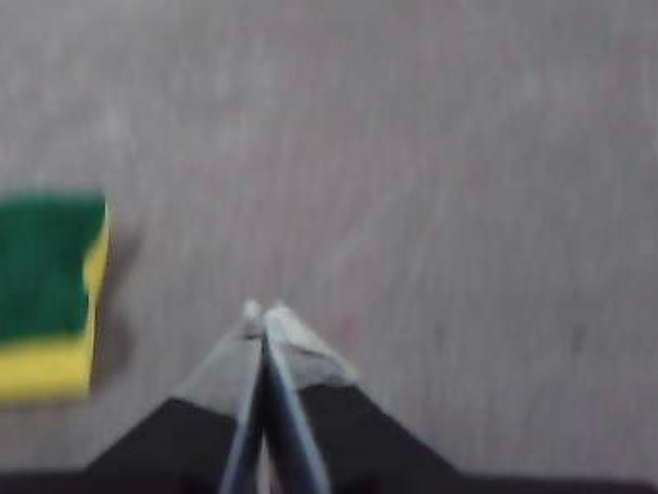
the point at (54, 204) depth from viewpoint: 0.333 meters.
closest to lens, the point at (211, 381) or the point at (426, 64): The point at (211, 381).
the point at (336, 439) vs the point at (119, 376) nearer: The point at (336, 439).
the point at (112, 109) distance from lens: 0.490 meters.
